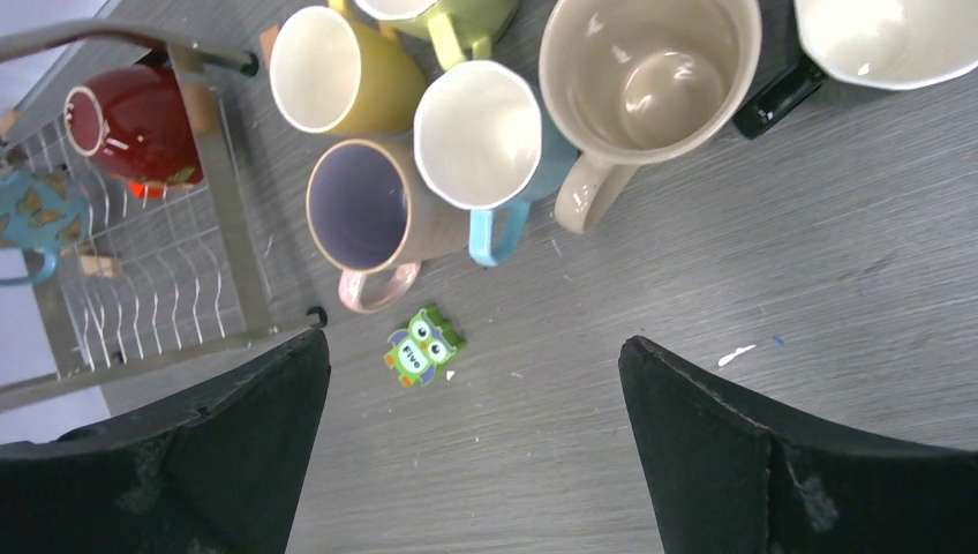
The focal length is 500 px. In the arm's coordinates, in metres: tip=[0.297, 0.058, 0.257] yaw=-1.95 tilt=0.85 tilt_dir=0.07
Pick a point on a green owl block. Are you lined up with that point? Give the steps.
Green owl block: pixel (426, 343)
Where the gripper would land if lowered straight down: (625, 268)
Gap right in the image ≈ -0.164 m
Gap up in the image ≈ -0.071 m
Image right, in the arm's axes = (cos(yaw), sin(yaw)) = (cos(-1.95), sin(-1.95)) = (-0.370, -0.929)
Image up, in the arm's axes = (-sin(yaw), cos(yaw)) = (0.929, -0.370)
Move = gap right · image right + gap up · image up = -0.164 · (-0.370, -0.929) + (-0.071) · (0.929, -0.370) = (-0.005, 0.179) m
Goal = tip + move = (0.297, 0.058) + (-0.005, 0.179) = (0.292, 0.237) m
Distance to move = √((-0.005)² + 0.179²) = 0.179 m
Lined up (within 0.02 m)? 0.179 ≥ 0.02, so no
